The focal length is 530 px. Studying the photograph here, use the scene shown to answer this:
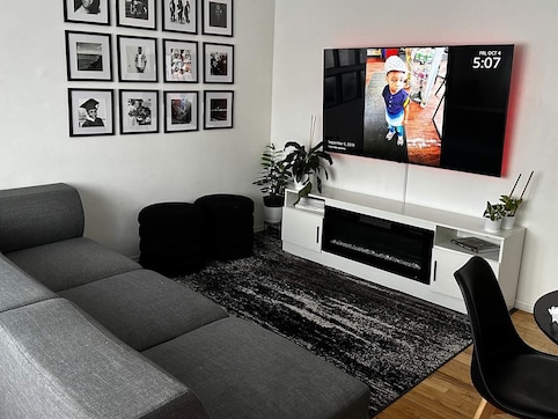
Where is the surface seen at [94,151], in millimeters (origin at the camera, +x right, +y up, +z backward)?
(-1351, 428, -3812)

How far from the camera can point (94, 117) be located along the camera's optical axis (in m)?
3.75

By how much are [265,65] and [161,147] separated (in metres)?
1.35

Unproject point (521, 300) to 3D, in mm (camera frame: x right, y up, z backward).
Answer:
(1630, -609, -3716)

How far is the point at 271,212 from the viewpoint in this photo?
5032 mm

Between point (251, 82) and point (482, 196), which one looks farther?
point (251, 82)

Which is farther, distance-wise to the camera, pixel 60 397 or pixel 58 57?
pixel 58 57

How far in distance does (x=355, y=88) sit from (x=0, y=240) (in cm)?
275

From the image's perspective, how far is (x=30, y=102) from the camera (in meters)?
3.42

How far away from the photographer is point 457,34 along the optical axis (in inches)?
148

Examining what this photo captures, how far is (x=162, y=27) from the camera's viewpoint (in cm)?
401

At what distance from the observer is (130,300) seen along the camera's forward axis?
2.53 metres

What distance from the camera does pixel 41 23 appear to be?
3.37 m

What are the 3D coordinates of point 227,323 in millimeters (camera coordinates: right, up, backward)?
(-231, -507, -2384)

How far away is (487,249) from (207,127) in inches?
94.3

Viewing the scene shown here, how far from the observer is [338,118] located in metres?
4.37

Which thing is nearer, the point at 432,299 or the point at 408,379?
the point at 408,379

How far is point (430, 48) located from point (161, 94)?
2021 mm

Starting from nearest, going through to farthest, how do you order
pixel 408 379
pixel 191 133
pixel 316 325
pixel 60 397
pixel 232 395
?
1. pixel 60 397
2. pixel 232 395
3. pixel 408 379
4. pixel 316 325
5. pixel 191 133

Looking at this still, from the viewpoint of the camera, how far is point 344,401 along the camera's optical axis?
188cm

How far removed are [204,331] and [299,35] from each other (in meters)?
3.23

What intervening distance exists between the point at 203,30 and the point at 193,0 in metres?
0.24

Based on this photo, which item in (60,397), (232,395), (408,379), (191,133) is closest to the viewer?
(60,397)
